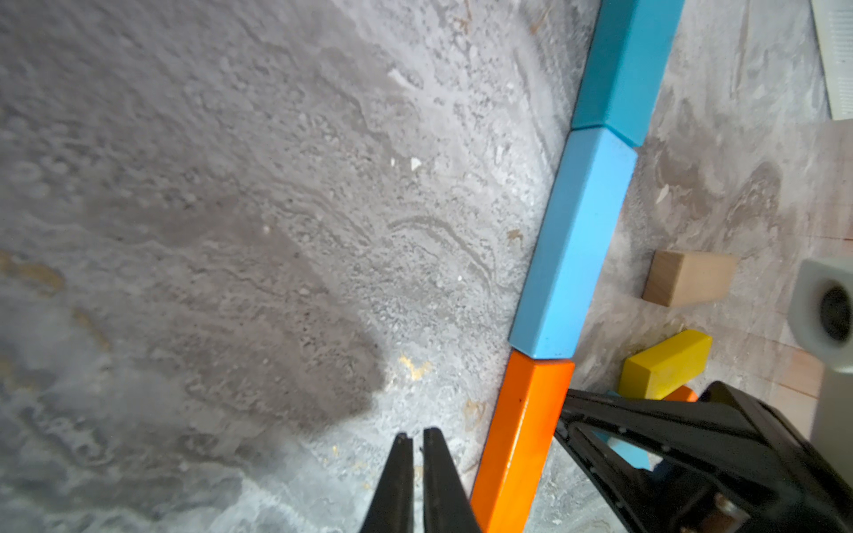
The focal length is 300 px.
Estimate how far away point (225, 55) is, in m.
0.064
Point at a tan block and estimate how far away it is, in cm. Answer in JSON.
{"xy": [688, 276], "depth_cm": 17.3}
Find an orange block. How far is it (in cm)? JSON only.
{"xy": [534, 387], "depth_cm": 12.6}
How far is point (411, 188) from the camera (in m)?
0.092
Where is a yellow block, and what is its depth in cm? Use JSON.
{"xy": [671, 363], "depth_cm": 19.2}
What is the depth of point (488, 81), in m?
0.096
